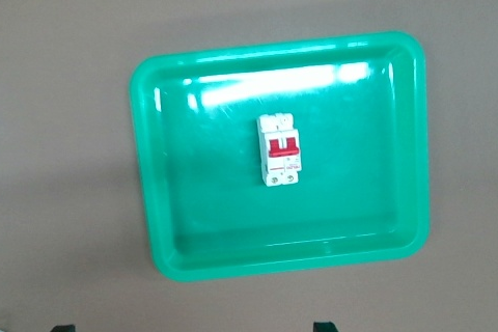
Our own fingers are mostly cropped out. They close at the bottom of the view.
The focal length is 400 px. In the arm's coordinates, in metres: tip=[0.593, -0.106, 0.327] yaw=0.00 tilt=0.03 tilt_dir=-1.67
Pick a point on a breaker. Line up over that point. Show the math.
Breaker: at (281, 148)
Spot straight below the gripper: (210, 194)
Offset right in the image ≈ 0.076 m
Offset up in the image ≈ 0.058 m
Image right, in the arm's axes = (cos(yaw), sin(yaw)) = (cos(0.00), sin(0.00)) = (1.000, 0.000)
Image up, in the arm's axes = (-sin(yaw), cos(yaw)) = (0.000, 1.000)
Move = offset right × image right + offset up × image up = 0.076 × (1.000, 0.000) + 0.058 × (0.000, 1.000) = (0.076, 0.058) m
Target = tip + move = (0.593, -0.106) + (0.076, 0.058) = (0.669, -0.048) m
Length of the move = √(0.076² + 0.058²) = 0.096 m
Lined up already (within 0.02 m)? 0.096 ≥ 0.02, so no
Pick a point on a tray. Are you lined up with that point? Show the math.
Tray: at (197, 193)
Spot straight below the gripper: (210, 194)
Offset right in the image ≈ -0.016 m
Offset up in the image ≈ 0.001 m
Image right, in the arm's axes = (cos(yaw), sin(yaw)) = (cos(0.00), sin(0.00)) = (1.000, 0.000)
Image up, in the arm's axes = (-sin(yaw), cos(yaw)) = (0.000, 1.000)
Move = offset right × image right + offset up × image up = -0.016 × (1.000, 0.000) + 0.001 × (0.000, 1.000) = (-0.016, 0.001) m
Target = tip + move = (0.593, -0.106) + (-0.016, 0.001) = (0.577, -0.105) m
Length of the move = √((-0.016)² + 0.001²) = 0.016 m
Lined up (within 0.02 m)? 0.016 < 0.02, so yes
